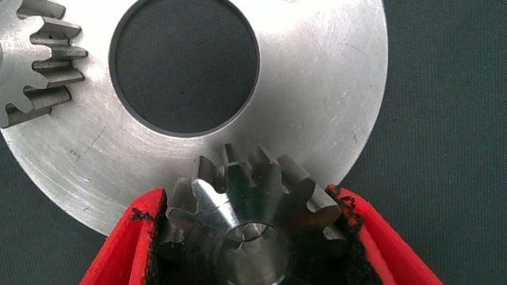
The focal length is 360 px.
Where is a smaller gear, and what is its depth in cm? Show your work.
Pixel: (250, 237)
Opposite edges: (167, 227), (332, 257)
Size in pixels = sqrt((332 - 167)^2 + (257 - 227)^2) = 168 px
Physical size ≈ 3.7 cm
Depth = focal length * physical size / size in pixels = 360 * 3.7 / 168 = 7.9 cm
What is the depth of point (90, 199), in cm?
12.7
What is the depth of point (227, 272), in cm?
7.8
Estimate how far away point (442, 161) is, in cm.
13.2
